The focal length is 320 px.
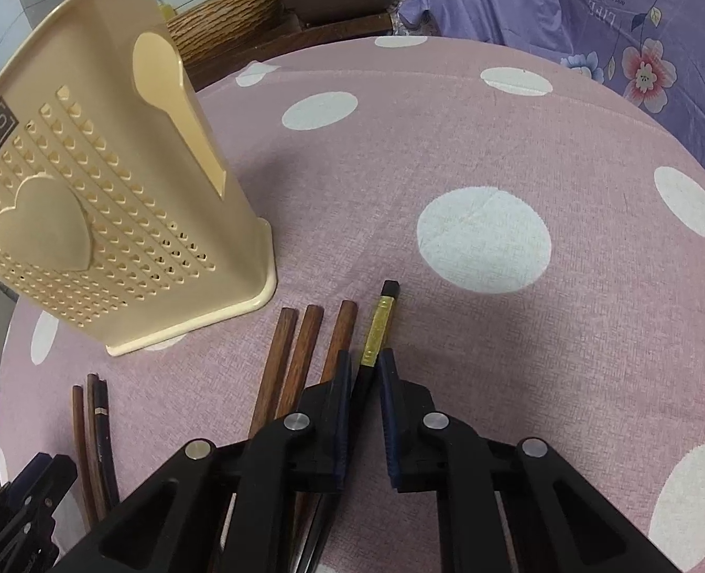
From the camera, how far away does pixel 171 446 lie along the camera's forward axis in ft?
0.425

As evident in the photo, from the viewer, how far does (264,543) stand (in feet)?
0.132

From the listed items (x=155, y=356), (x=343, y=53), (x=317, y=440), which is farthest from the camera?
(x=343, y=53)

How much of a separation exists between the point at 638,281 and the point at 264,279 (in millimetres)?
195

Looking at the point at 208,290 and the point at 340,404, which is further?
the point at 208,290

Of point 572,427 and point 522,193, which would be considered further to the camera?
point 522,193

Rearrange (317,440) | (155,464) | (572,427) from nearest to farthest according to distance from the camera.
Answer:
(317,440) → (572,427) → (155,464)

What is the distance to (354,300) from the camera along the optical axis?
0.149 m

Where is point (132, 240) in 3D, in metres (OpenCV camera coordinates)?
(-0.086, -0.017, 0.104)

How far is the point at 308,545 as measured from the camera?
0.315 ft

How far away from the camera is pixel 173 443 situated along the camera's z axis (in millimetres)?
130

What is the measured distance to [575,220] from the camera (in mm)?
143

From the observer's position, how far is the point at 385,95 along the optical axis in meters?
0.246

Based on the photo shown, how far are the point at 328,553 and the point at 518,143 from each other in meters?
0.250

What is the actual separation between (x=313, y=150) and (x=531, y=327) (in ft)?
0.608

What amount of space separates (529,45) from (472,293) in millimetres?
692

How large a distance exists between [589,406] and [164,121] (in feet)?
0.616

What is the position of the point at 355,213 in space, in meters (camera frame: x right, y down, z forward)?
(0.002, -0.041, 0.178)

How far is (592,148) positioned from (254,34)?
2.344ft

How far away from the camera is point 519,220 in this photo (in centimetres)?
15.1

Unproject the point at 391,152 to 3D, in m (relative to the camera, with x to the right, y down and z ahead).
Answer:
(0.026, -0.089, 0.200)

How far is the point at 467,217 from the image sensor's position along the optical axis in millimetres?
159
